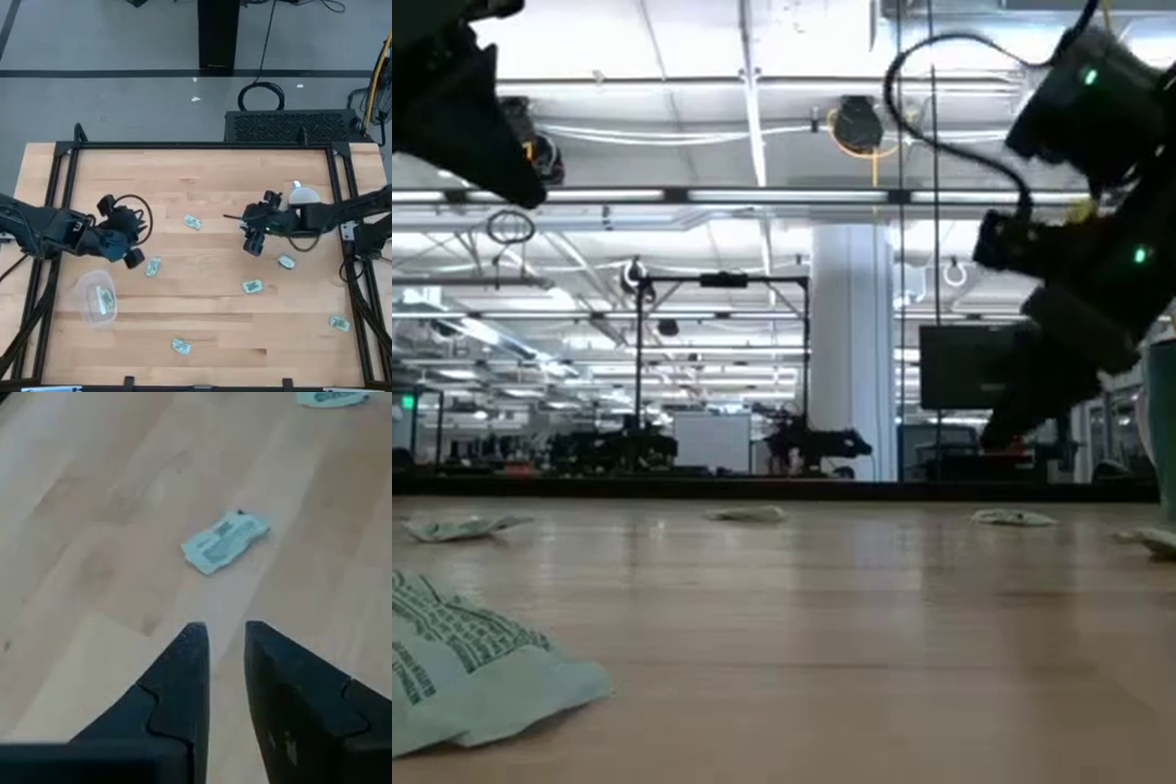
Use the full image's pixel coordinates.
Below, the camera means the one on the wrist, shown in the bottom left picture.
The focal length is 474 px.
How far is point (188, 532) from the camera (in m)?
0.340
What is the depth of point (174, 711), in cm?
6.6
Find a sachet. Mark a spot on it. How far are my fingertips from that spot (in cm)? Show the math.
Where the fingertips would meet: pixel (221, 637), depth: about 11.0 cm
Sachet: pixel (223, 541), depth: about 33.0 cm
Forward = object depth - fingertip depth = 33.0 - 11.0 = 22.0 cm
Right of the fingertips: about 2.2 cm
Down from the fingertips: about -2.8 cm
Straight-line distance = sqrt(forward^2 + right^2 + down^2) = sqrt(22.0^2 + 2.2^2 + (-2.8)^2) = 22.3 cm
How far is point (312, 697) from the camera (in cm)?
6.9
